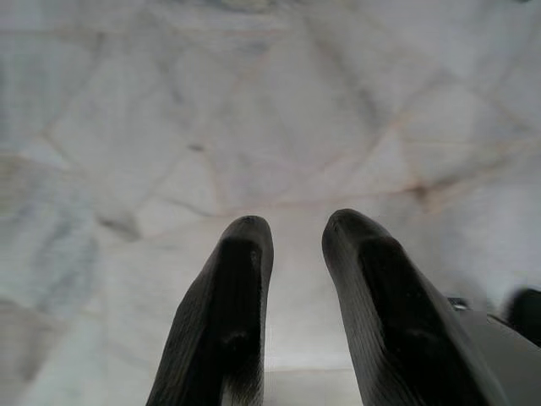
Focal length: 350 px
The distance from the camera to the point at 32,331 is 826 millimetres.
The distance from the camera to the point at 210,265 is 74 millimetres.
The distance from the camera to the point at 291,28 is 819 millimetres.
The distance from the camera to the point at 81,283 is 813 millimetres.
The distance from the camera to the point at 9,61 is 901 millimetres.
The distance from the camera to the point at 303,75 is 797 millimetres.
